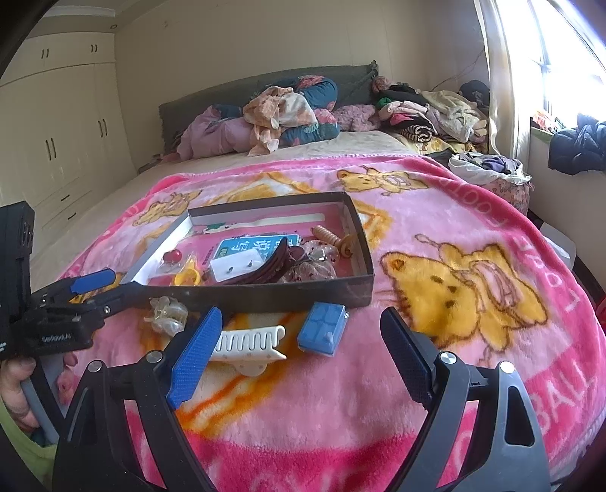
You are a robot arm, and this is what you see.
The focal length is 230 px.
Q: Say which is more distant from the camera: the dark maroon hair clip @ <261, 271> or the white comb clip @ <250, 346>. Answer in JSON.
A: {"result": "dark maroon hair clip"}
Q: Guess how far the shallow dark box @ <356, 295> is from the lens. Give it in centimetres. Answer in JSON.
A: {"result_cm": 21.1}
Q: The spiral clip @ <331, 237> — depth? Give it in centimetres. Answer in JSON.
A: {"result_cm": 30.3}
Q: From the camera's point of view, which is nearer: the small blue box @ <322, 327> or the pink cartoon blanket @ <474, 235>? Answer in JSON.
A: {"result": "small blue box"}
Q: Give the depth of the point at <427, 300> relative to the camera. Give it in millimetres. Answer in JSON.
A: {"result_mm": 207}
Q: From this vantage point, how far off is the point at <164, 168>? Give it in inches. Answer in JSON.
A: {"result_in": 55.5}
